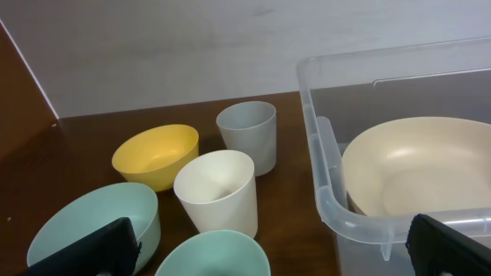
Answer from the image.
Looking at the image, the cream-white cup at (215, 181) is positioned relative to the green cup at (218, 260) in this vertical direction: up.
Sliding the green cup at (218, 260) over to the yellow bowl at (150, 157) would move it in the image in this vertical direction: up.
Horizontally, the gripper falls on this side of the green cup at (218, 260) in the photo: right
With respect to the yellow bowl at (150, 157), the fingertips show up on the right side of the frame.
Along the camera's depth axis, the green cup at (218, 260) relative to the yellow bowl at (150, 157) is closer.
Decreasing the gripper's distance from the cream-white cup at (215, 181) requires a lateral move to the left.
